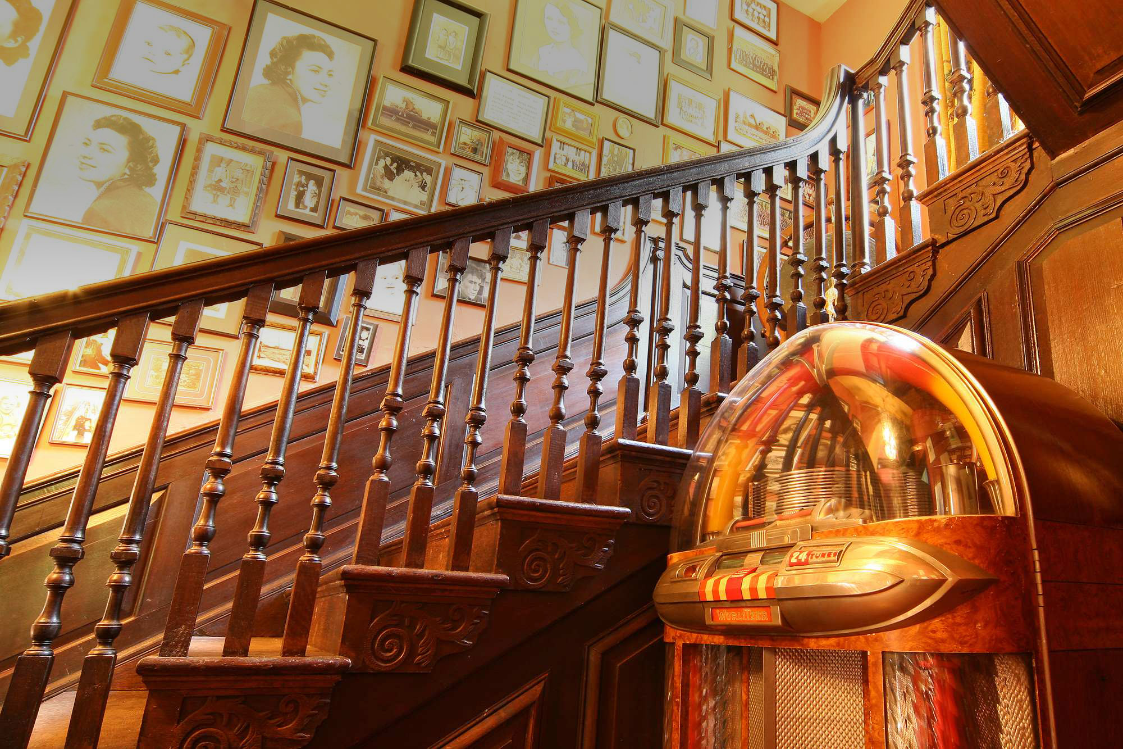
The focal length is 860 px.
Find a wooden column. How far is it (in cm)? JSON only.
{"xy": [324, 476], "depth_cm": 173.1}
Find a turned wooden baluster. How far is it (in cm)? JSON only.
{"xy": [130, 545], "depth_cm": 158.1}
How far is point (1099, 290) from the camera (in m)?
1.66
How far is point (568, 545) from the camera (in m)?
1.90
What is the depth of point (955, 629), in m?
1.17
